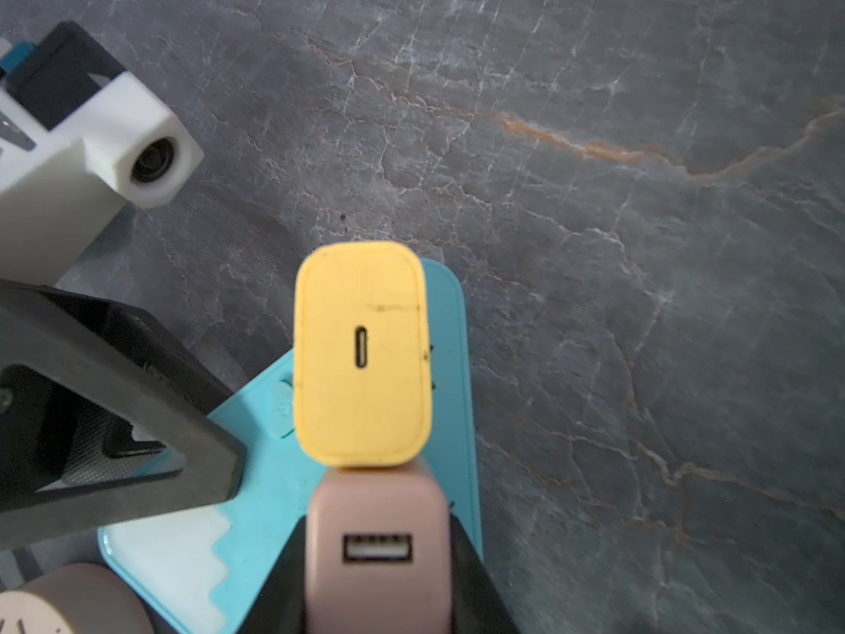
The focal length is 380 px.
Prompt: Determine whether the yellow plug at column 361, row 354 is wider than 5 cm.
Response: Nope.

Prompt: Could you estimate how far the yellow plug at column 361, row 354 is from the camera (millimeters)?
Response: 73 mm.

